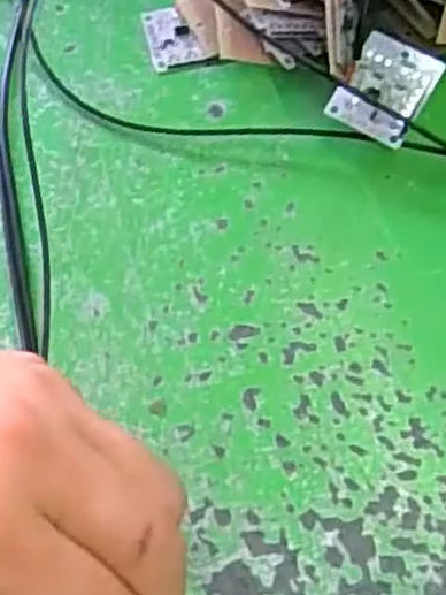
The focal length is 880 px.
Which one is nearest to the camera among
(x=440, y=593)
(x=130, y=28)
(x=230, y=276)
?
(x=440, y=593)

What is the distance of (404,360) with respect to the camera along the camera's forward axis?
0.26 metres

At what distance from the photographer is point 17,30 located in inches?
11.58

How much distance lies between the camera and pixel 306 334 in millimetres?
260

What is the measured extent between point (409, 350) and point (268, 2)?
0.384 feet

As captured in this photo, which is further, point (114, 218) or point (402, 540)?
point (114, 218)

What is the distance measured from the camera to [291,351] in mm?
258

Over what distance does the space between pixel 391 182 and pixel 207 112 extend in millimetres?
62

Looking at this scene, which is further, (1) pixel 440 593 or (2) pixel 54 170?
(2) pixel 54 170

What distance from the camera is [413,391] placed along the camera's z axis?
25.5 cm

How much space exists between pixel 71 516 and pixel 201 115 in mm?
148

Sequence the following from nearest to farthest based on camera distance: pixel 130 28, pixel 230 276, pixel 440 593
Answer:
1. pixel 440 593
2. pixel 230 276
3. pixel 130 28

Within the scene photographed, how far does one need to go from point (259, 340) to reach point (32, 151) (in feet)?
0.31

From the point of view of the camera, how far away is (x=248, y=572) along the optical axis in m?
0.23

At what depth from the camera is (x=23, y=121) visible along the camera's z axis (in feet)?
0.92

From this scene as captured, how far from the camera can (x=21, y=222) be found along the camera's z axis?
268 mm

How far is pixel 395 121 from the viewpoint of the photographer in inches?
10.77

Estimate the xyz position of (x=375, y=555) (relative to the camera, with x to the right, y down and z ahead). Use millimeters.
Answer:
(39, 67, 239)

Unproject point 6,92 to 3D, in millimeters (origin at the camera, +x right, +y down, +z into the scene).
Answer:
(-71, -67, 283)

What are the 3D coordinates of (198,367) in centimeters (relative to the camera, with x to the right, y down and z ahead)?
(-0.7, 2.0, 25.4)

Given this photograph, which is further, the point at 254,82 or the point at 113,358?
the point at 254,82

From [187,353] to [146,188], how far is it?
0.06 metres

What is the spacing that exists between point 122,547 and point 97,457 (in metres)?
0.02
